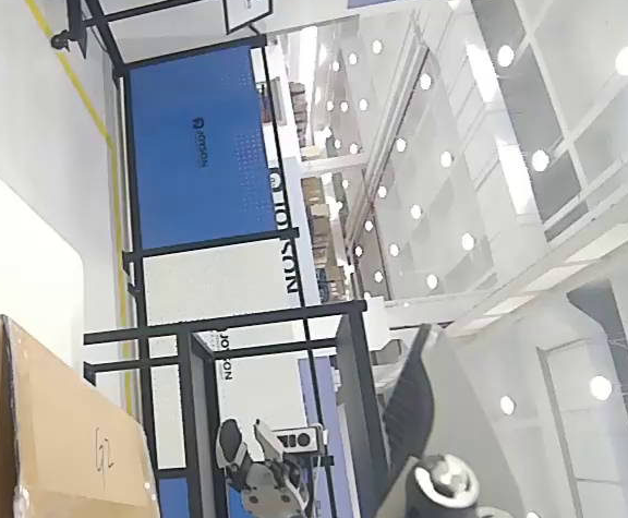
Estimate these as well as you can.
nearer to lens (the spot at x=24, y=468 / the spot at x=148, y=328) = the spot at x=24, y=468
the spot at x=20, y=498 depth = 20.1 centimeters
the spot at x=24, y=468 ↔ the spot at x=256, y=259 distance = 318.8 centimeters
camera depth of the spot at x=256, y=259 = 339.5 centimeters
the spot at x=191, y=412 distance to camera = 99.8 centimeters
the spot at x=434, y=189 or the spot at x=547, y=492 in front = the spot at x=547, y=492
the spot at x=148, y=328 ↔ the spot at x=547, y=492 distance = 575.5 centimeters
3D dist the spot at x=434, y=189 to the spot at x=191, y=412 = 609.8 centimeters
